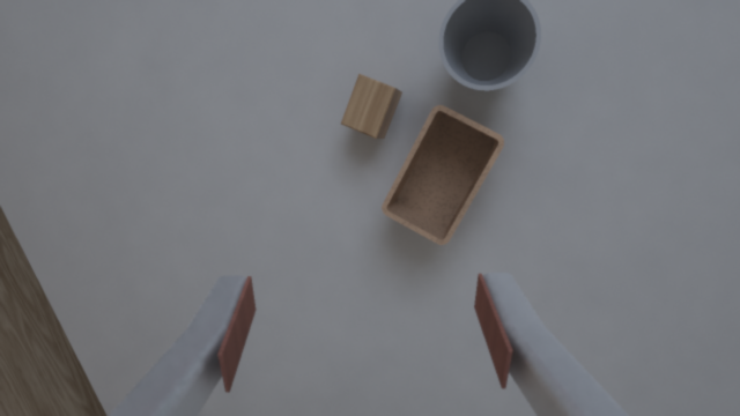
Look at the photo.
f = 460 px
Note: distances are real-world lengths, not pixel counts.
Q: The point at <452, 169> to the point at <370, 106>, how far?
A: 79 millimetres.
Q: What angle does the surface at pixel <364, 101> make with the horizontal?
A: 0 degrees.
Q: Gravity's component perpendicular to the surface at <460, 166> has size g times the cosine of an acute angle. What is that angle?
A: 0 degrees.
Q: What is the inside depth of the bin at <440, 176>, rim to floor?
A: 46 millimetres.
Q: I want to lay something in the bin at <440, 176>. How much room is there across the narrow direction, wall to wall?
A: 45 millimetres.
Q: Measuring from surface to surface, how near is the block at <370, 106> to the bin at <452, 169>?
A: 27 millimetres.
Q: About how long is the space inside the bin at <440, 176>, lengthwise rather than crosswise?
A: 76 millimetres.
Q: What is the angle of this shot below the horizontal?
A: 75 degrees.
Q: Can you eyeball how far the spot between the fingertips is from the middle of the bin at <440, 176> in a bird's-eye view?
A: 20 millimetres.
